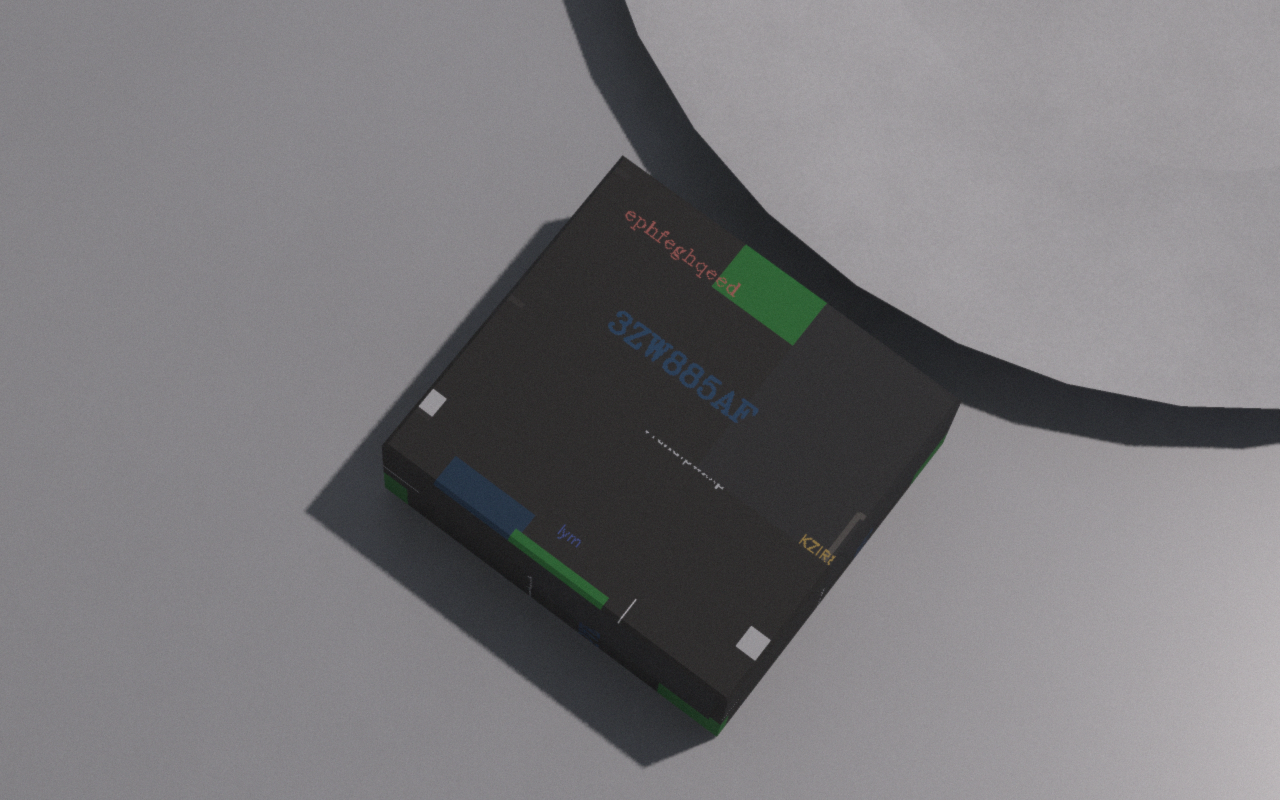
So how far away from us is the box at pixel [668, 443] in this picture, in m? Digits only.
0.617
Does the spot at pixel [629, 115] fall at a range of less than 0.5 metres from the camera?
No.
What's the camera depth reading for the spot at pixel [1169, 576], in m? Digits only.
0.643
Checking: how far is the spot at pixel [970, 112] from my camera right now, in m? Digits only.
0.663
